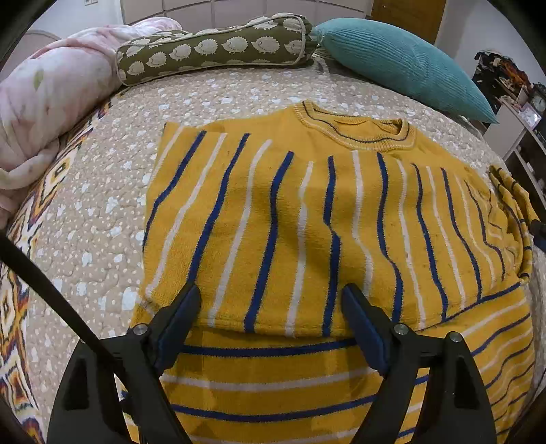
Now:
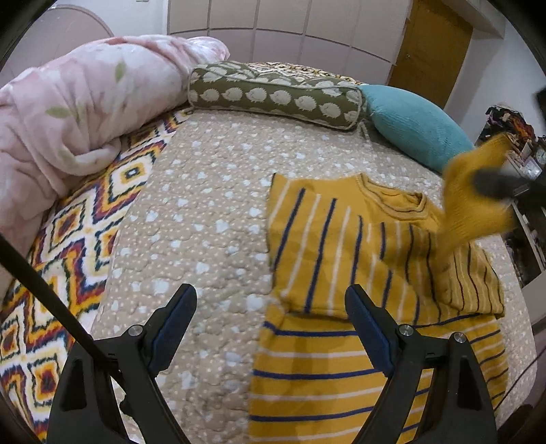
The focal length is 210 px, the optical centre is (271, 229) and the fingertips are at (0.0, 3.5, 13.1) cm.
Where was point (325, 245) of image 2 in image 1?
[223, 206]
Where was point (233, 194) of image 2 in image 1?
[131, 163]
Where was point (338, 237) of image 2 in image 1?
[245, 188]
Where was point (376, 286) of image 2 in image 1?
[317, 268]
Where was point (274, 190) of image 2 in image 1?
[162, 143]
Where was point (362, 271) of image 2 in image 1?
[289, 242]
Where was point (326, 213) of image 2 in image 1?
[230, 157]
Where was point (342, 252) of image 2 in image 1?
[250, 213]
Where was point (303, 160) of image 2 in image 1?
[228, 103]
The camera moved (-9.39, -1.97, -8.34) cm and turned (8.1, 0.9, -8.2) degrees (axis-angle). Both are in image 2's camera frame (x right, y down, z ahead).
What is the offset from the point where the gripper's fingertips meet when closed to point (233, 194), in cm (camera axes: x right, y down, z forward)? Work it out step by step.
Match in image 1: (131, 163)
Lens distortion: too large to triangulate
Depth ≈ 27.3 cm
Right of the camera ≈ -5.1 cm
Down from the camera ≈ -4.6 cm
Offset = (right, down, depth) − fingertips = (-5.1, -4.6, 27.3) − (0.0, 3.5, 13.1) = (-5.1, -8.1, 14.2) cm
Is that point where the fingertips would close? no
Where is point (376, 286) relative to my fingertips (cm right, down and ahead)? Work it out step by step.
Match in image 1: (317, 268)
Lens distortion: too large to triangulate
Depth ≈ 19.3 cm
Right of the camera ≈ 11.0 cm
Down from the camera ≈ 5.9 cm
Offset = (right, down, depth) − fingertips = (11.0, 5.9, 19.3) − (0.0, 3.5, 13.1) = (11.0, 2.4, 6.2) cm
Is that point where the fingertips would close? no
